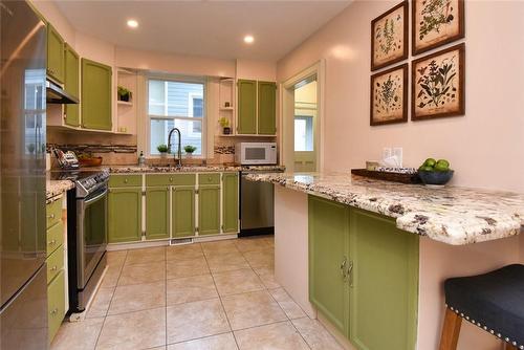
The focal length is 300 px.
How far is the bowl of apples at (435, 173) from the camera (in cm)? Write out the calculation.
Edges: (417, 171), (453, 171)
Real span ≈ 20.5 cm
Span in the image = 453 - 417 = 36 px
Depth = focal length × real span / span in the image = 300 × 20.5 / 36 = 170.8 cm
